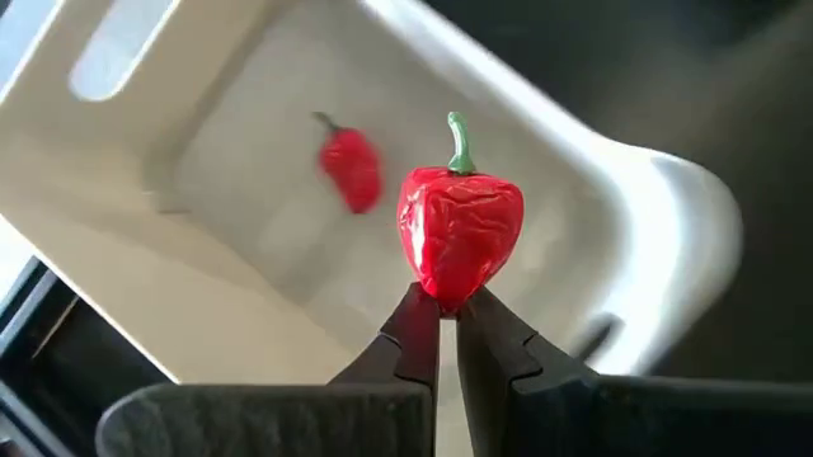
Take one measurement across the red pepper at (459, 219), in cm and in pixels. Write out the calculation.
Actual span ≈ 3.1 cm
Opposite edges: (413, 171), (502, 265)
Span in the image = sqrt((502 - 413)^2 + (265 - 171)^2) = 129 px
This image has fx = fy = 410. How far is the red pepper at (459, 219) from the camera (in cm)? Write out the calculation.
Depth = focal length * actual span / span in the image = 410 * 3.1 / 129 = 9.9 cm
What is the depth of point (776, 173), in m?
0.17
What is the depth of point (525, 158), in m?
0.18
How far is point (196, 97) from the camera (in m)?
0.18
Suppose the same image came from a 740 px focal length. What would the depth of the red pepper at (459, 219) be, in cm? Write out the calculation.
Depth = focal length * actual span / span in the image = 740 * 3.1 / 129 = 17.8 cm
